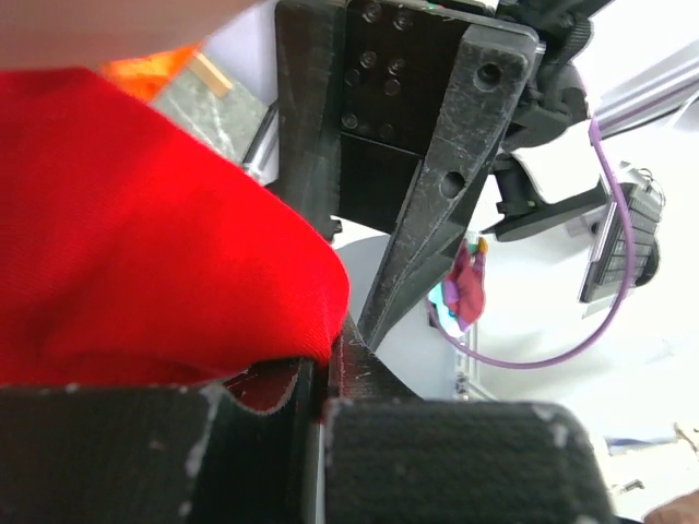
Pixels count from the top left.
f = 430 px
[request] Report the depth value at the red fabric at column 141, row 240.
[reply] 0.105 m from the camera.
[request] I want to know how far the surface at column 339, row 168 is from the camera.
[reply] That's 0.182 m.
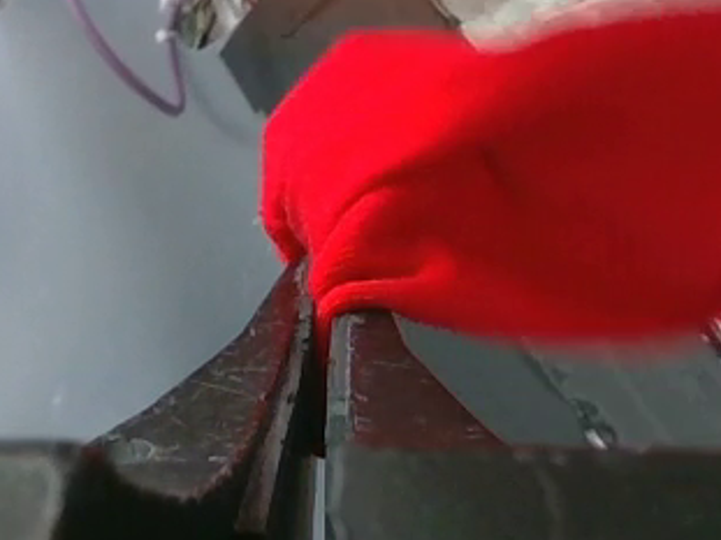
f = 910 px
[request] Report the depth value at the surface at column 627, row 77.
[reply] 0.159 m from the camera.
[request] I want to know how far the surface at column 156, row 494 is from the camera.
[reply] That's 0.044 m.
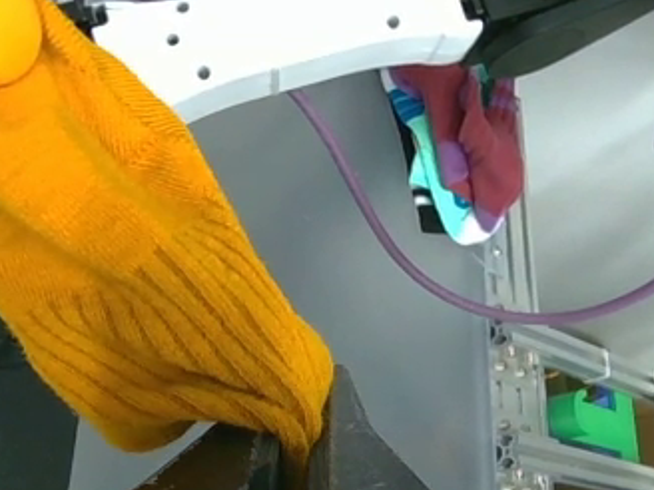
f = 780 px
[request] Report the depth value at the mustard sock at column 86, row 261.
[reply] 0.120 m from the camera.
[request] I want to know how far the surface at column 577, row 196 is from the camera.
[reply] That's 1.164 m.
